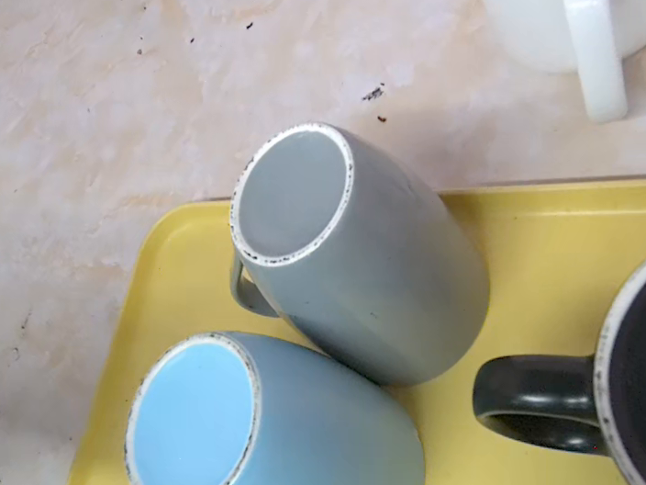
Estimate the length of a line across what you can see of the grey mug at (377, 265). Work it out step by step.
Real span ≈ 11.6 cm
Endpoints: (237, 186), (481, 324)
Span in the image = √((481 − 237)² + (324 − 186)²) = 280 px
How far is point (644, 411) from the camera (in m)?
0.144
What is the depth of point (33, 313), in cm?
44.7
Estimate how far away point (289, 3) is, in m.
0.422
